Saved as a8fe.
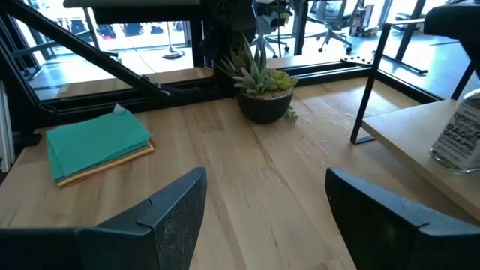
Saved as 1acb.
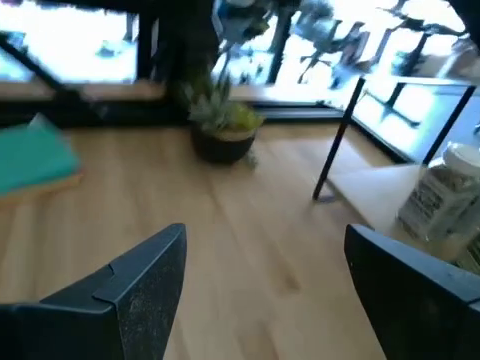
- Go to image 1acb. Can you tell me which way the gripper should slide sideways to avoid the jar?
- left
